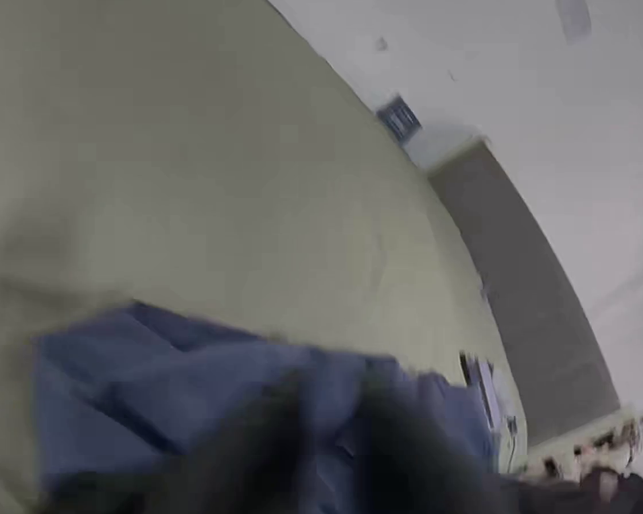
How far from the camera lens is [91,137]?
16.6 cm

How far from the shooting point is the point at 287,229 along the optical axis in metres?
0.310

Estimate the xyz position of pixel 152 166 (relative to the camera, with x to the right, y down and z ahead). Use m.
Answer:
(-0.119, -0.061, 0.202)

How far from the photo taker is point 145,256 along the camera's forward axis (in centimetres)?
17.4

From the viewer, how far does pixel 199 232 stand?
217mm

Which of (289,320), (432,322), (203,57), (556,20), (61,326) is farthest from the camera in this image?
(556,20)

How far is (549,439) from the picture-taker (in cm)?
64.5

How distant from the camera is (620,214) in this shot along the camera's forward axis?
1820mm

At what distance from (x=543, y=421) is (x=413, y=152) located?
1.131 metres

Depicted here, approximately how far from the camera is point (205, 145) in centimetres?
26.0

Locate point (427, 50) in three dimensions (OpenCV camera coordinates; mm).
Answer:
(367, -723, 949)

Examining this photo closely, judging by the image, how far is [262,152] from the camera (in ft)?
1.093

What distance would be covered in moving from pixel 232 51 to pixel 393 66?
0.811 metres

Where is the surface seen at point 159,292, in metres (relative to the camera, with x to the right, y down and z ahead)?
(-0.093, 0.021, 0.172)

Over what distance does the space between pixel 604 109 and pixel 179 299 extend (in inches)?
76.58

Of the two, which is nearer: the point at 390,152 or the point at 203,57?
the point at 203,57

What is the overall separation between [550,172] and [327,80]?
140.2 cm

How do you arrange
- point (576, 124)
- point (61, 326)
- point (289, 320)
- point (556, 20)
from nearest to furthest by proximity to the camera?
1. point (61, 326)
2. point (289, 320)
3. point (556, 20)
4. point (576, 124)

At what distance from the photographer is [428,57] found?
0.971 metres

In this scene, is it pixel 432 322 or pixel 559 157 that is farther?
pixel 559 157

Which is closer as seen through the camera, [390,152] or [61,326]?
[61,326]

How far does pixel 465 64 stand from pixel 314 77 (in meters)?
0.685

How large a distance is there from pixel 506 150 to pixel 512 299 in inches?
32.93
